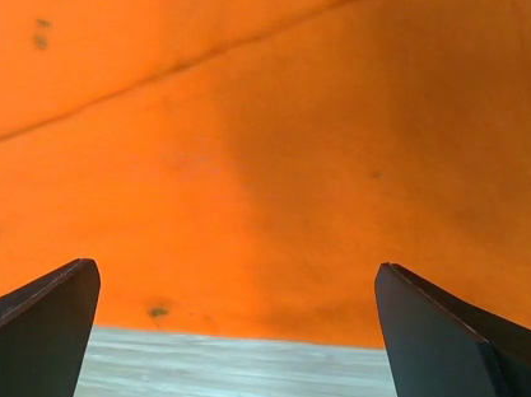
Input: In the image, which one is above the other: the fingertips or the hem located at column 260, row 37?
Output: the hem located at column 260, row 37
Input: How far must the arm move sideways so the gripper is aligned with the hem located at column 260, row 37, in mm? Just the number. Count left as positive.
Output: -9
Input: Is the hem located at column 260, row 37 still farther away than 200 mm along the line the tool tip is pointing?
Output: nope
